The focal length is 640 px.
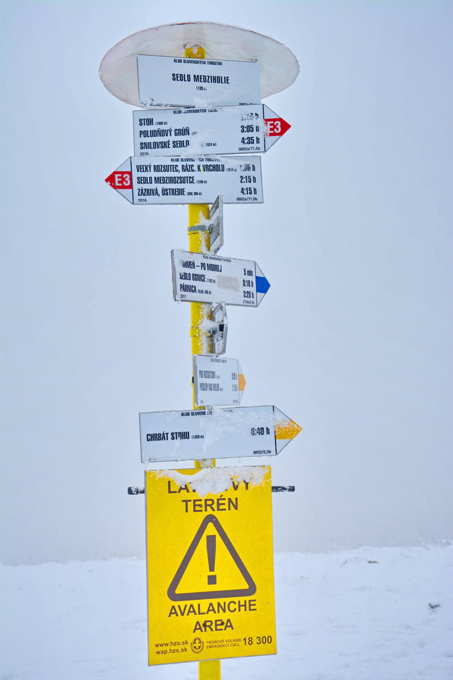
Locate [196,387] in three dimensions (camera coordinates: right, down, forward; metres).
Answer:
(-0.12, 0.19, 2.54)

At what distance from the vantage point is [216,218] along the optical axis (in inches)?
104

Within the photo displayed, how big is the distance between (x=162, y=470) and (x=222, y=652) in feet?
2.53

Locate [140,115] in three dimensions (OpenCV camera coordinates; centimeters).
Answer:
(-37, -96, 275)

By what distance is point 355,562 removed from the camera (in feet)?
16.8

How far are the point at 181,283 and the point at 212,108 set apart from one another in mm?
820

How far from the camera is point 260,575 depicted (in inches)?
103

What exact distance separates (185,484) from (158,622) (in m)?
0.55

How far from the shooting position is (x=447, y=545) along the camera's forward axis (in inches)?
212

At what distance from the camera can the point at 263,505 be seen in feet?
8.69

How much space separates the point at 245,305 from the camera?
2.79 m

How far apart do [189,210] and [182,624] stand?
1716 mm

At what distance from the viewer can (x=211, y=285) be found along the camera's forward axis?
2.66 metres

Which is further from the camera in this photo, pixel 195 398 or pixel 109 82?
pixel 109 82

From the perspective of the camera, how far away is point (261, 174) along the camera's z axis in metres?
2.84

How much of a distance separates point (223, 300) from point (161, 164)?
0.63 m

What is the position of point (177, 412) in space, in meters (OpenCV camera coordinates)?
(-0.20, 0.29, 2.55)

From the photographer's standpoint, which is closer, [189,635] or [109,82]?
[189,635]

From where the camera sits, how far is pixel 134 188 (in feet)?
8.84

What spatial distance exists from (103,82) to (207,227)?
93 cm
